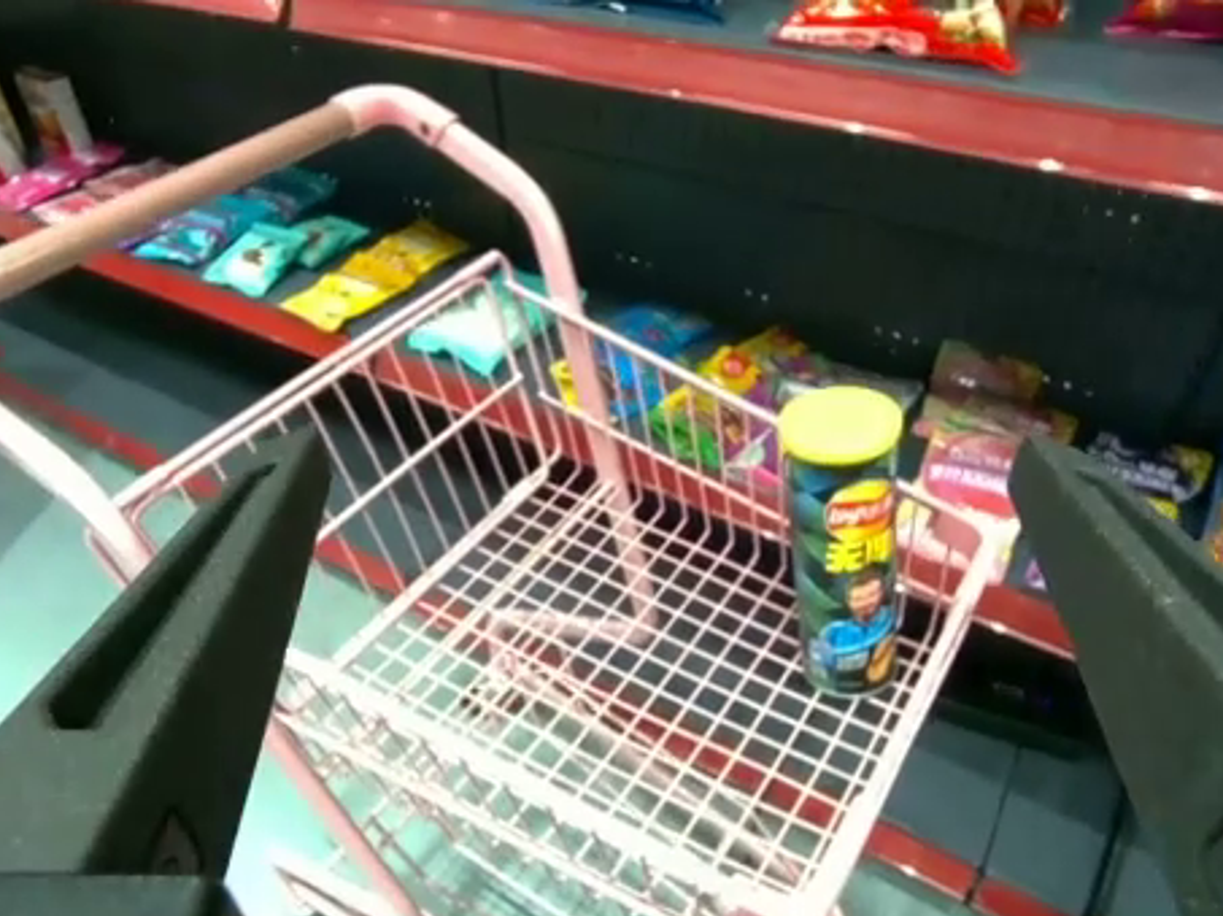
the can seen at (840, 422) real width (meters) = 0.055
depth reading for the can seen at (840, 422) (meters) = 0.493
